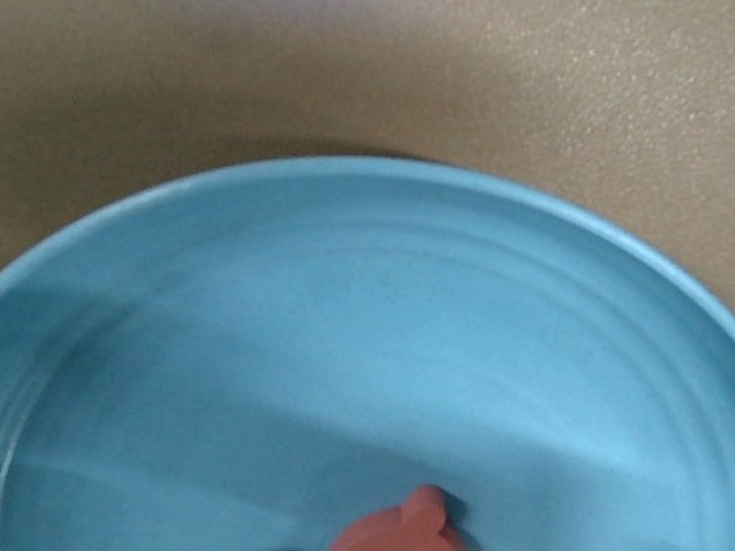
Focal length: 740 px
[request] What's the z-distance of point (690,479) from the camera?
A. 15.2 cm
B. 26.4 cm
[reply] A. 15.2 cm
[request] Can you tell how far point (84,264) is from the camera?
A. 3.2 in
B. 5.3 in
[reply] B. 5.3 in
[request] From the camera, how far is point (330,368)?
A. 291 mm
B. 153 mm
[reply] B. 153 mm
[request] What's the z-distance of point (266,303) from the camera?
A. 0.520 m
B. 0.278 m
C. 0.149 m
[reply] C. 0.149 m
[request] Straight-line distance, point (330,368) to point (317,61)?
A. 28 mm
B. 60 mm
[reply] B. 60 mm
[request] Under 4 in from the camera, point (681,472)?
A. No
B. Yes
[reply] A. No
